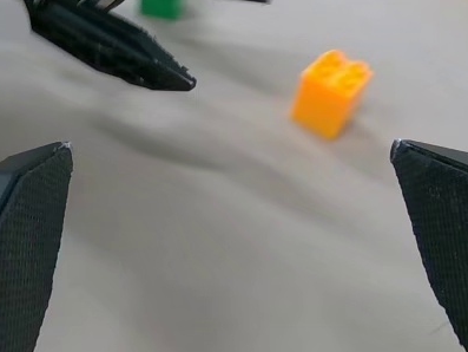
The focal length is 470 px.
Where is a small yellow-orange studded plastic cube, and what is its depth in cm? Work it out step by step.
Pixel: (331, 85)
Edge pixels: (309, 127), (346, 58)
Apparent span = √((346 − 309)² + (127 − 58)²) = 78 px
Real span ≈ 4.6 cm
Depth = focal length × real span ÷ apparent span = 470 × 4.6 ÷ 78 = 27.7 cm
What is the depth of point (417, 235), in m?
0.093
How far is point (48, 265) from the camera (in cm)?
8.5
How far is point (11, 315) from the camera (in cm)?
6.8
